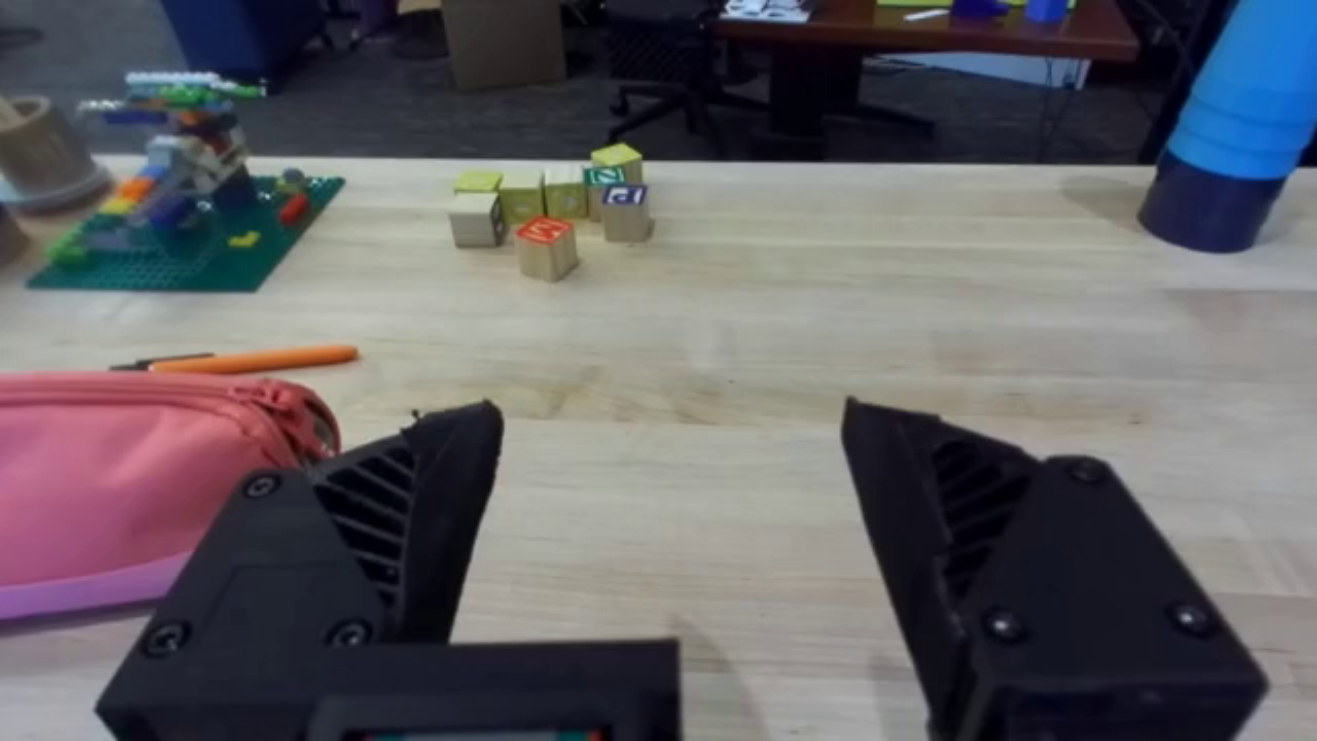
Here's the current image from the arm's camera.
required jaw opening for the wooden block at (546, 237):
3.8 cm
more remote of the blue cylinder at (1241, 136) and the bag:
the blue cylinder
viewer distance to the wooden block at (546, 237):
49.3 cm
